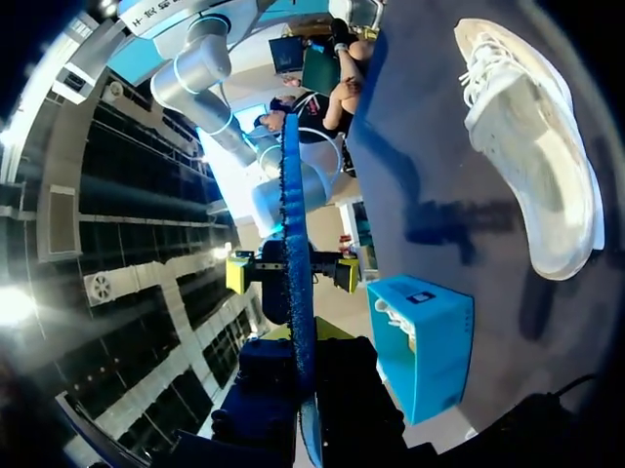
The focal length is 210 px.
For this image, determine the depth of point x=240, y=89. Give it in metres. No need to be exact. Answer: 2.05 m
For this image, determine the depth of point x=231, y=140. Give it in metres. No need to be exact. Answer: 0.58 m
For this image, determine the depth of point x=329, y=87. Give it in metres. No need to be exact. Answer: 0.89 m
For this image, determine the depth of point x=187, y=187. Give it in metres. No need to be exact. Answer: 4.79 m
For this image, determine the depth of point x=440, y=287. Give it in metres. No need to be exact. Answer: 0.41 m
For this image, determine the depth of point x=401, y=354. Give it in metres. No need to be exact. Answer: 0.61 m
